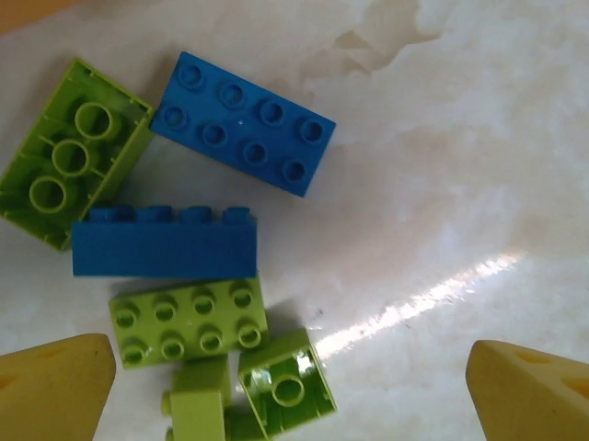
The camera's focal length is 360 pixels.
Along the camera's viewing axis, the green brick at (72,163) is 0.14 m out.
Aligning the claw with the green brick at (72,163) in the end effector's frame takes 0.08 m to the left and 0.03 m up.
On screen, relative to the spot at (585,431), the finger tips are higher.
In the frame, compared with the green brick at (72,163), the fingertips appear lower.
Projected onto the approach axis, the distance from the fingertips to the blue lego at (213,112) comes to 0.07 m.
